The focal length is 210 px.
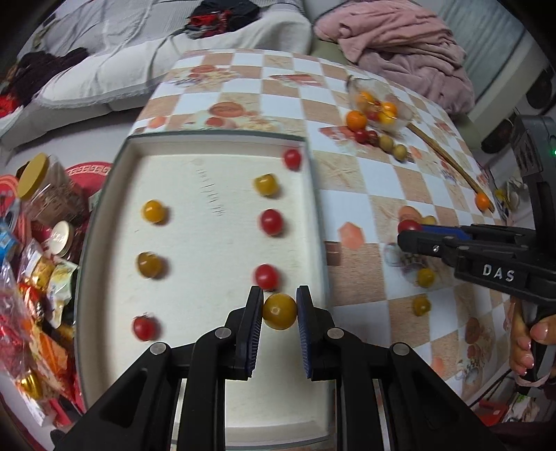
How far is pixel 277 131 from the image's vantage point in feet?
0.86

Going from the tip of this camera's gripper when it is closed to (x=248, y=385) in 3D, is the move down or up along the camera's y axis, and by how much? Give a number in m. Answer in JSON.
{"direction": "down", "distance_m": 0.089}

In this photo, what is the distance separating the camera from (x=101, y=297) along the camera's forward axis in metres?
0.15

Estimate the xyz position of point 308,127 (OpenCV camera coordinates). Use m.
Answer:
(0.040, -0.157, 0.277)

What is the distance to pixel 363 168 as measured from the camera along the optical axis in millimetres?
264

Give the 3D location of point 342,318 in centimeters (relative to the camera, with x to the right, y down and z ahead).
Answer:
(5.9, 7.7, 18.6)

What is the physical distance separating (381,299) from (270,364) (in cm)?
12.8

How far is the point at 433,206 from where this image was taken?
0.879ft

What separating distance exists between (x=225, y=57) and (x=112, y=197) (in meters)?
0.39

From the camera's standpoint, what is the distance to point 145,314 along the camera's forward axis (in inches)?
5.95

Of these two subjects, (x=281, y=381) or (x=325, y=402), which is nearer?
(x=325, y=402)

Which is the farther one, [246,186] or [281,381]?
[246,186]

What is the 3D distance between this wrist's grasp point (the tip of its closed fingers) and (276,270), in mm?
44

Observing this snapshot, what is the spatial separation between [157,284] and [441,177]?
1.503 ft

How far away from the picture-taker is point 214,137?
209 mm

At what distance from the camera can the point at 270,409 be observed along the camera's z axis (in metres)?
0.14

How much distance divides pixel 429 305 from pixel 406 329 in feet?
0.12

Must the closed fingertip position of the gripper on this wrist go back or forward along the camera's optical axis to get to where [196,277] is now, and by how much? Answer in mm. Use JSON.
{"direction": "forward", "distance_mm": 42}

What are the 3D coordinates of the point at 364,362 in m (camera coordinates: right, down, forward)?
(0.028, 0.042, 0.059)

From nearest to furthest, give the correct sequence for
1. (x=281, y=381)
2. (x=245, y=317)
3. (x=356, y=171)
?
(x=245, y=317)
(x=281, y=381)
(x=356, y=171)

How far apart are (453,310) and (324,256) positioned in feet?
0.72

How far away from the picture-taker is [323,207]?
227mm

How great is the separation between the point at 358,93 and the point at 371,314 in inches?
12.67

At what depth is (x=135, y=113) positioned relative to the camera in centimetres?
92.3

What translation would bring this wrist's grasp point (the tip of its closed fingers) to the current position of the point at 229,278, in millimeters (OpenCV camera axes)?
(-43, 1, 47)

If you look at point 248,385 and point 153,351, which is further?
point 248,385

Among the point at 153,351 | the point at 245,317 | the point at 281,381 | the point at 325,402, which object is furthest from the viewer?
the point at 281,381
